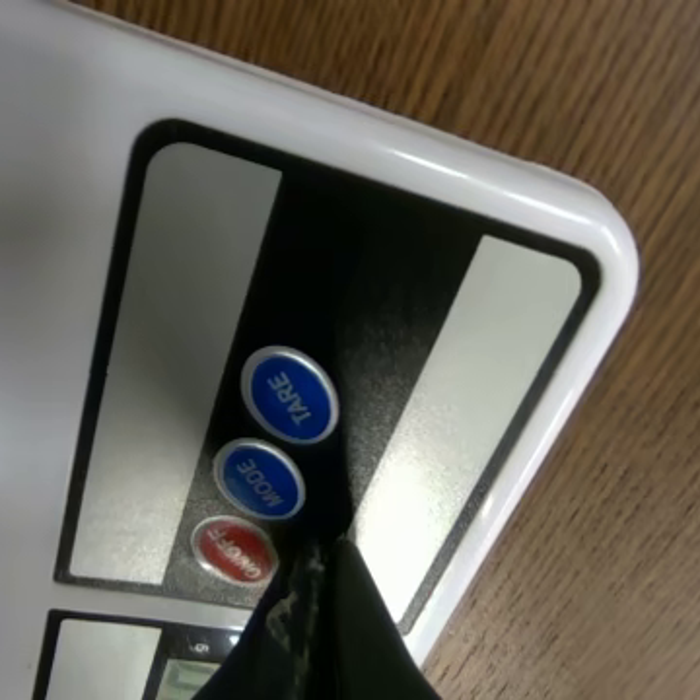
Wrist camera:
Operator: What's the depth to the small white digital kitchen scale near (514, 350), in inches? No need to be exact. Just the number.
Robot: 3
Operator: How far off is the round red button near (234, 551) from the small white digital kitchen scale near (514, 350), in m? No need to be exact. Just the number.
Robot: 0.05
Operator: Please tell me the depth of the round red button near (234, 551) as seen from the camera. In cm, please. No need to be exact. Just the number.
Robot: 9
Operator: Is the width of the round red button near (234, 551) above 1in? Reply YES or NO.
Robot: NO
